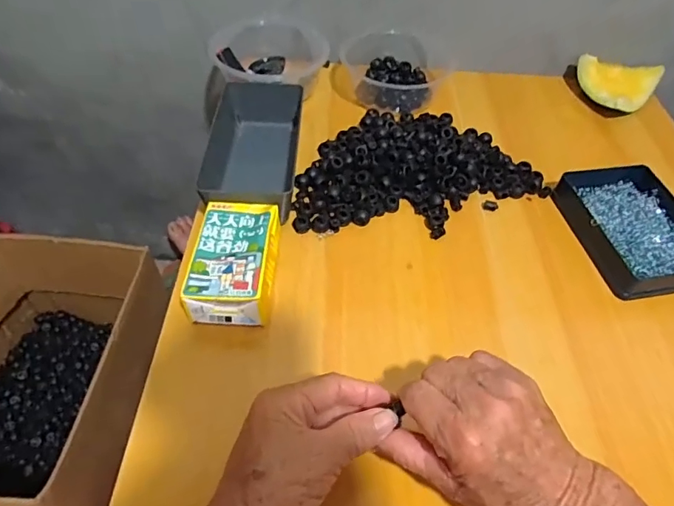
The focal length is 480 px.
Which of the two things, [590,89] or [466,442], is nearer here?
[466,442]

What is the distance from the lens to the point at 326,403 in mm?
302

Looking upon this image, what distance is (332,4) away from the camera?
24.65 inches

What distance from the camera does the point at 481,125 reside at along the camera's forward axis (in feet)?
1.972

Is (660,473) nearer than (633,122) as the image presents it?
Yes

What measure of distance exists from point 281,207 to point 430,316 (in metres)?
0.170

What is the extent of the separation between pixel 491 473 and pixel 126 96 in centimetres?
76.5

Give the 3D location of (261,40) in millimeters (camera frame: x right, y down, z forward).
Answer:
(-99, -284, 634)

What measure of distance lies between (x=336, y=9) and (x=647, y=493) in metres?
0.621

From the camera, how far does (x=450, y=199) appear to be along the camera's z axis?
50.6 cm

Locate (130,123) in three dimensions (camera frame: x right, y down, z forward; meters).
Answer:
(-0.343, -0.217, 0.809)

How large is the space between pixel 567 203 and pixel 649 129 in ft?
0.773

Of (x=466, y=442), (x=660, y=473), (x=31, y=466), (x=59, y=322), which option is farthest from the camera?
(x=59, y=322)

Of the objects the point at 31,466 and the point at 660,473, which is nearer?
the point at 660,473

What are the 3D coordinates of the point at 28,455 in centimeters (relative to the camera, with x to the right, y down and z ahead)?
(-49.5, 32.5, 80.7)

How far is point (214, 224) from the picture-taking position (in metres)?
0.429

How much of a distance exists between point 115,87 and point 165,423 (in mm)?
607

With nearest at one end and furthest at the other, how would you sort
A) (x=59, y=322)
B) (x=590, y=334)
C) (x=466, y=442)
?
(x=466, y=442) < (x=590, y=334) < (x=59, y=322)

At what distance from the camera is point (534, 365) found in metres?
0.394

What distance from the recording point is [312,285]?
17.28 inches

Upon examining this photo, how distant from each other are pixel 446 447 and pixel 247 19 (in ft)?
1.903

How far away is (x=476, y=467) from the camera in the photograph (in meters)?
0.252

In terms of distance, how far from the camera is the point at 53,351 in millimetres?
897
